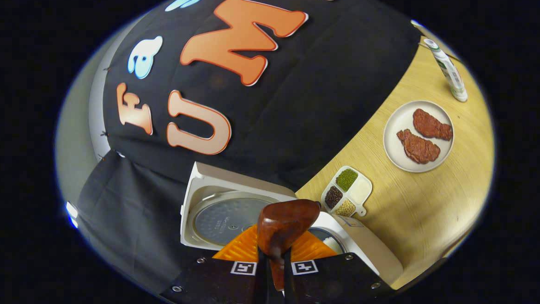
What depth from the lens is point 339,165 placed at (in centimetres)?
49.5

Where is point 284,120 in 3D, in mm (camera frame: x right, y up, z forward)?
(52, 125, 516)

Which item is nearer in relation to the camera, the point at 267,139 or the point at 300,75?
the point at 300,75

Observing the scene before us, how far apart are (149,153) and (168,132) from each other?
270 millimetres

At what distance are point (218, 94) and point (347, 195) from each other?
0.53 metres

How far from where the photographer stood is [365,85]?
15.65 inches

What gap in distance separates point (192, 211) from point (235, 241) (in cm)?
11.7

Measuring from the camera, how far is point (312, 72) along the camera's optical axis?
39.1 centimetres

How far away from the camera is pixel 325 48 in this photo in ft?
1.08

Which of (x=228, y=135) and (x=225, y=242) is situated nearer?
(x=225, y=242)

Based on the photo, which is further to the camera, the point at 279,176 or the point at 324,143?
the point at 279,176

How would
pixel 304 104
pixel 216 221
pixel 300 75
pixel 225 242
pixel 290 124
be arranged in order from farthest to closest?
pixel 290 124
pixel 304 104
pixel 300 75
pixel 225 242
pixel 216 221

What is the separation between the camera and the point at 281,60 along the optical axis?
368 mm

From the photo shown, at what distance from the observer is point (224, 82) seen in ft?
1.35

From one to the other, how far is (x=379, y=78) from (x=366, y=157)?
0.34 m

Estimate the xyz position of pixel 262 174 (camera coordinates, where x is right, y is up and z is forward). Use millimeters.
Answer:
(-37, -129, 739)

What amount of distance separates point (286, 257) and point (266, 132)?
1.653ft

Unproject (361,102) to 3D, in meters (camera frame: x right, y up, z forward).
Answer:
(0.336, 0.208, 0.442)

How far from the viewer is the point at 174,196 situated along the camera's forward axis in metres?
0.68

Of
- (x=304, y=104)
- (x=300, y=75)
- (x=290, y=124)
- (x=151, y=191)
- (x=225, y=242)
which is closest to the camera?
(x=225, y=242)

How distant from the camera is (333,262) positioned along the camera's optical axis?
5.9cm

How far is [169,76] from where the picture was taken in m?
0.38

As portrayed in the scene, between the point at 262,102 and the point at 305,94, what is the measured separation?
0.14m
